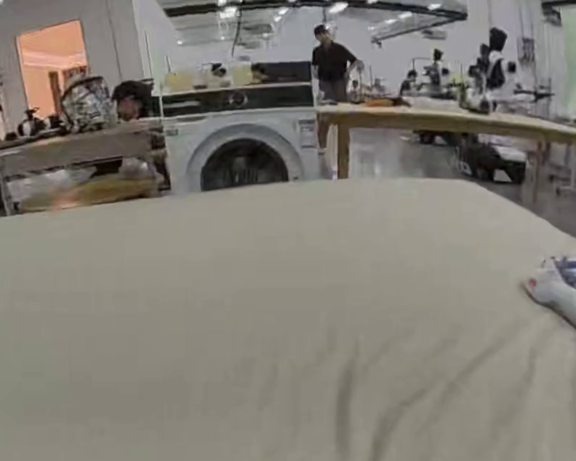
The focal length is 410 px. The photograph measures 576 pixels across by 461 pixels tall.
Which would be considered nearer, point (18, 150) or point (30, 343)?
point (30, 343)

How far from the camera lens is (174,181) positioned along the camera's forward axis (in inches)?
63.08

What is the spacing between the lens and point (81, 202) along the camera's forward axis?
172.0 centimetres

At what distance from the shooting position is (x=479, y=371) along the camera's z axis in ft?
1.31

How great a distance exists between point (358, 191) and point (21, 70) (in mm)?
6583

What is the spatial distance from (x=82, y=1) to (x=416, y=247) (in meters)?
6.66

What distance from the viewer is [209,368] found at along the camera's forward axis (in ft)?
1.29

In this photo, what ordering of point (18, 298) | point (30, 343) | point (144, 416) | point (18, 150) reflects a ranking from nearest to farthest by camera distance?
point (144, 416) → point (30, 343) → point (18, 298) → point (18, 150)

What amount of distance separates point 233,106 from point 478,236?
1041mm

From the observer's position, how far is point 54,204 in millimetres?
1750

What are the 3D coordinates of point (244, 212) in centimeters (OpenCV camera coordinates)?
(-9.3, -4.0, 91.2)

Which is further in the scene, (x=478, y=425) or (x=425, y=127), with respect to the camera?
(x=425, y=127)

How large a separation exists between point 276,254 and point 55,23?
6.67m

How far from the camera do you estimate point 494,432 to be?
1.043ft

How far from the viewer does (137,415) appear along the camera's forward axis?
32.1cm

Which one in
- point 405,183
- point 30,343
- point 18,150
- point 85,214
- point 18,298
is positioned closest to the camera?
point 30,343

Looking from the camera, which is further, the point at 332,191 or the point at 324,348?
the point at 332,191

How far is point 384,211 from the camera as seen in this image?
3.002 feet

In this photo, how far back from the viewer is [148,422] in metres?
0.32

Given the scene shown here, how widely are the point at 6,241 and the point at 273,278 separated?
0.64 meters

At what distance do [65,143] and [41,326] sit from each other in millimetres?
1377

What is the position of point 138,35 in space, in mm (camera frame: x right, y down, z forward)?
(-2039, -3108, 5769)

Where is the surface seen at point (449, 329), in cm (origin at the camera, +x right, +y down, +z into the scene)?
(19.8, 10.5, 47.3)
